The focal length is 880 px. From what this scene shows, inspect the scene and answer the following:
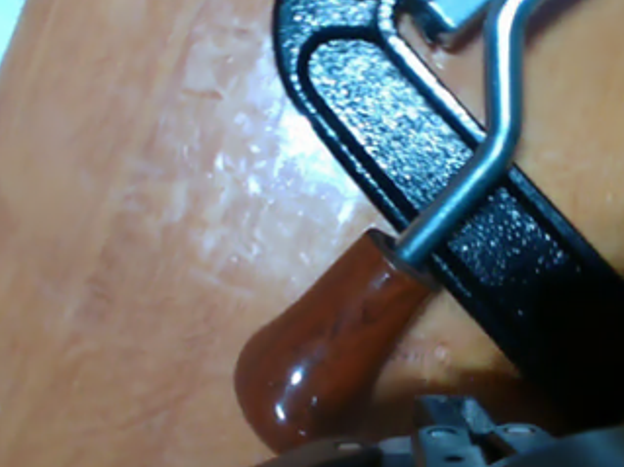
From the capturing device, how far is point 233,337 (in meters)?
0.33

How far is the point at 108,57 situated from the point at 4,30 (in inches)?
1.72

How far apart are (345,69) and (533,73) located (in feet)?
0.22

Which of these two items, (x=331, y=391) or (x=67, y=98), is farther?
(x=67, y=98)

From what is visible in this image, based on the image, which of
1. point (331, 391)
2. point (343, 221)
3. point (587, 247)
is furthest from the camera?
point (343, 221)

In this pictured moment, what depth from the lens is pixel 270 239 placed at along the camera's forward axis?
326 millimetres

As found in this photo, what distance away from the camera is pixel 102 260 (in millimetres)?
333

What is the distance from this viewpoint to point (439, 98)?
30.4cm

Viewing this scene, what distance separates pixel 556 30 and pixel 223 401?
18.0 centimetres

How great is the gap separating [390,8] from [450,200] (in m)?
0.07

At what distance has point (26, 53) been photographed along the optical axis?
13.17 inches

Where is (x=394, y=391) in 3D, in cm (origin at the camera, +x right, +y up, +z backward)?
(3.0, -5.8, -32.3)

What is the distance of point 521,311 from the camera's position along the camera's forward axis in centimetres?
30.6

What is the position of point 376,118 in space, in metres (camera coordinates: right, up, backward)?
(0.023, 0.040, -0.309)

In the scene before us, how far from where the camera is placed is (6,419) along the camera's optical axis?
0.34 meters

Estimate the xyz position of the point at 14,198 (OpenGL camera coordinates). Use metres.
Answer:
(-0.113, 0.013, -0.336)

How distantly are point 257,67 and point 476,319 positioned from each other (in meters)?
0.12

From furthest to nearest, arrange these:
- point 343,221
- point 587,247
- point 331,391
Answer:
point 343,221 > point 587,247 > point 331,391

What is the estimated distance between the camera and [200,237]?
0.33 metres

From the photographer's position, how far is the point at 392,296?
10.80 inches

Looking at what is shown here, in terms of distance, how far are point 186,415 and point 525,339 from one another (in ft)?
0.42

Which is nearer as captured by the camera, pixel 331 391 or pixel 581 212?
pixel 331 391

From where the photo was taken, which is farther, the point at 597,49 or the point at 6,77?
the point at 6,77
